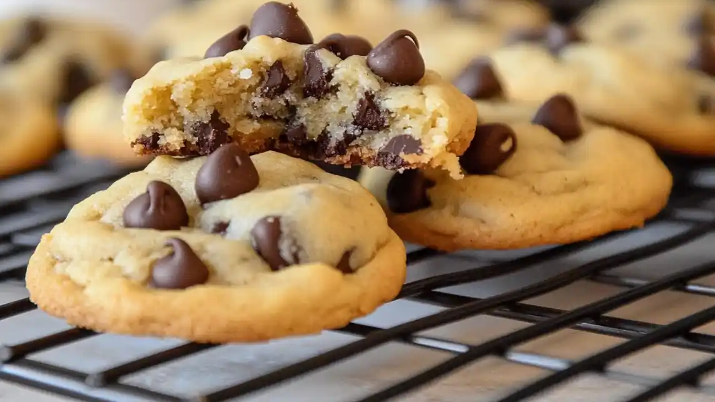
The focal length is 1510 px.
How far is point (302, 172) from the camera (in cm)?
26.8
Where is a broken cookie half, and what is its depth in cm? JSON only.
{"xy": [302, 98], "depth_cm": 28.1}
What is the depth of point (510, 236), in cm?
28.1
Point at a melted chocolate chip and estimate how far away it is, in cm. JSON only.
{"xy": [156, 209], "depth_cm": 24.9}
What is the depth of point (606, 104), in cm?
33.6
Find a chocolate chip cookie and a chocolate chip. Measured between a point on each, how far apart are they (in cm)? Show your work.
Chocolate chip cookie: at (221, 252), depth: about 24.4 cm
Chocolate chip: at (280, 23), depth: about 27.8 cm
Difference in the image plane: about 4.0 cm
Depth difference = 27.8 - 24.4 = 3.4 cm
Total distance = sqrt(difference in the image plane^2 + depth difference^2) = sqrt(4.0^2 + 3.4^2) = 5.2 cm
